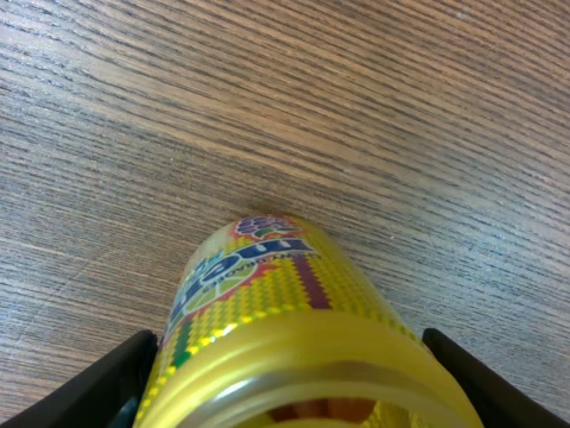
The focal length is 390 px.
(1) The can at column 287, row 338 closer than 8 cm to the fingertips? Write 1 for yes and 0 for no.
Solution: 1
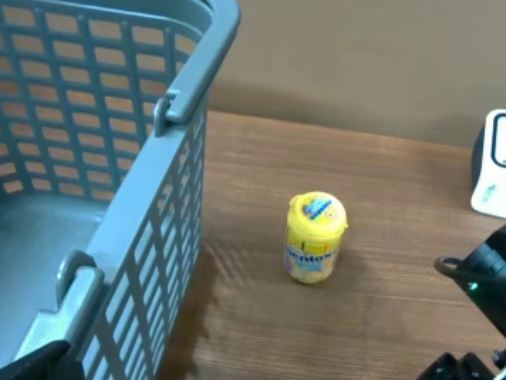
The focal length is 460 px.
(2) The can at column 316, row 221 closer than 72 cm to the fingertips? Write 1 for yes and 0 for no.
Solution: 1
